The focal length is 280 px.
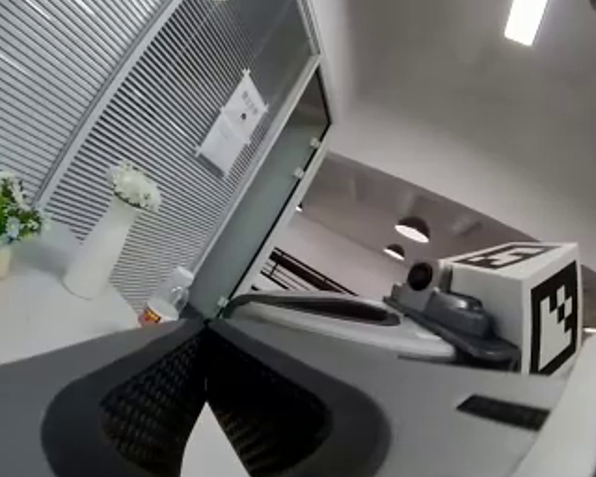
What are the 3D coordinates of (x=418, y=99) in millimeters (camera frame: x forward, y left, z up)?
(2786, -1337, 1374)

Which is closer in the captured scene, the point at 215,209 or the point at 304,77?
the point at 215,209

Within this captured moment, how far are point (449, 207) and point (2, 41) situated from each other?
3247 mm

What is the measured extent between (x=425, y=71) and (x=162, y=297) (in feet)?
11.097

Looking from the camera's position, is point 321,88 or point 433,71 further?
point 433,71

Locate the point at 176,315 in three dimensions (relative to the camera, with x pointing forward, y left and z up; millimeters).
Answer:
(501, 221, -155)

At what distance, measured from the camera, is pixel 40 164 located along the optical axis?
0.584m

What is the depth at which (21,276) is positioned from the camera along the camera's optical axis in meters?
0.381

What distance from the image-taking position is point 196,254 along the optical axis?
1638 millimetres

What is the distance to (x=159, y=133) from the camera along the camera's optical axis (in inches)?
37.33

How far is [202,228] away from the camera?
1554 mm

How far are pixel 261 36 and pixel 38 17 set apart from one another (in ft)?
3.573

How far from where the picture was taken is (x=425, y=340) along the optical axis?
13.8cm

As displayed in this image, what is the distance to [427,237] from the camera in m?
4.104

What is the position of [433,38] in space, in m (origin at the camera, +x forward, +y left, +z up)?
(2.317, -1.435, 1.799)

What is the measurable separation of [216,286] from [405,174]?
200.1cm

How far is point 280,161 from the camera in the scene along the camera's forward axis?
7.412 ft

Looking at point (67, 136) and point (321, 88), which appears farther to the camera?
point (321, 88)

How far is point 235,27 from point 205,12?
8.11 inches

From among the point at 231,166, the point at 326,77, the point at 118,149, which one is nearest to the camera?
the point at 118,149

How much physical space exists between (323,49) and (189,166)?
1.372 metres

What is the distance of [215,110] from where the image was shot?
1173 millimetres

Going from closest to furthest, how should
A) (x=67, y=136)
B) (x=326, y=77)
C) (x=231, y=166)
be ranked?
1. (x=67, y=136)
2. (x=231, y=166)
3. (x=326, y=77)
